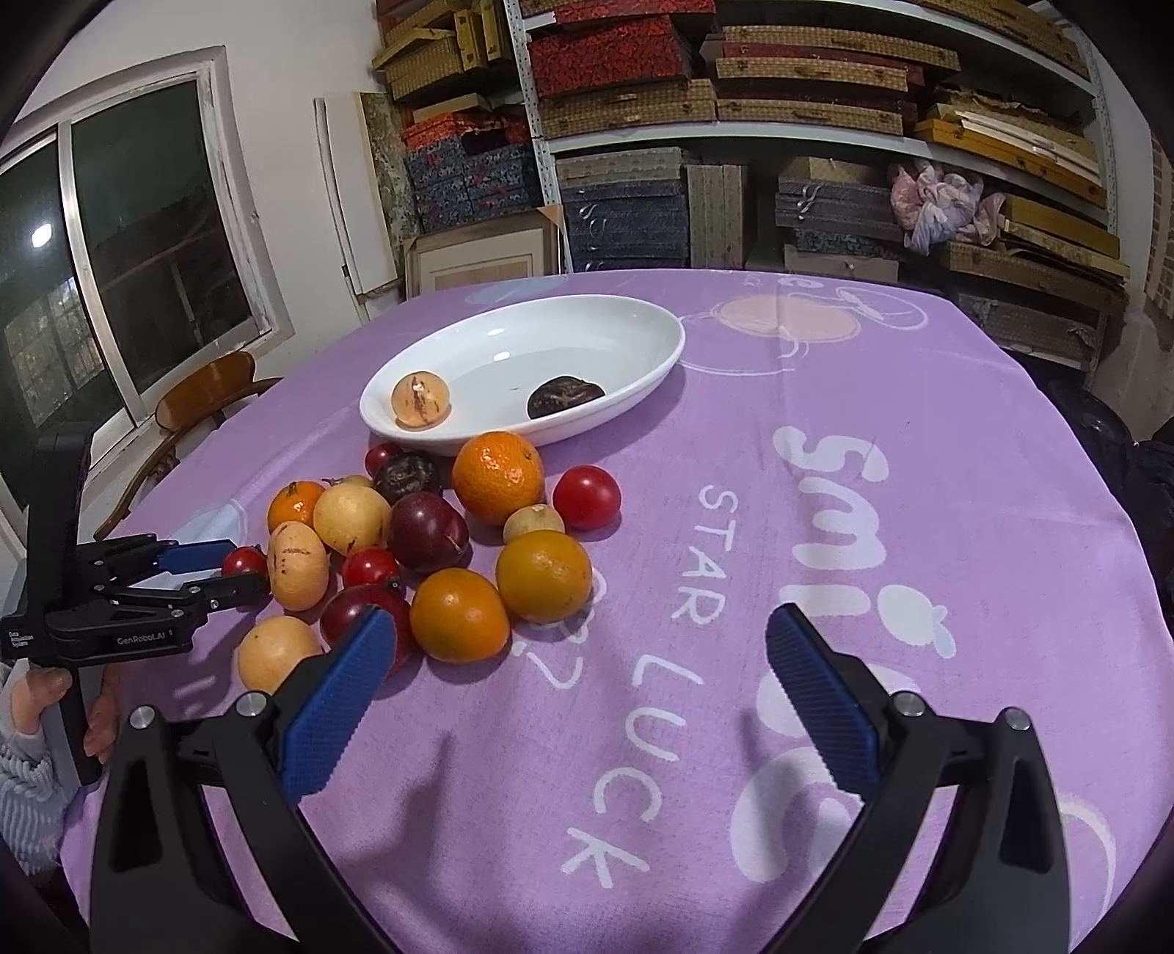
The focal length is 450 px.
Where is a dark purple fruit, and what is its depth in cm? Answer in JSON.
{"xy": [564, 392], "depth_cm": 27.5}
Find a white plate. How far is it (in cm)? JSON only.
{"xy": [617, 343], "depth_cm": 38.0}
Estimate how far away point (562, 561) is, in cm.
17.0
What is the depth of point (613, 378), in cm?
33.4
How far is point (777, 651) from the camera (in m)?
0.101
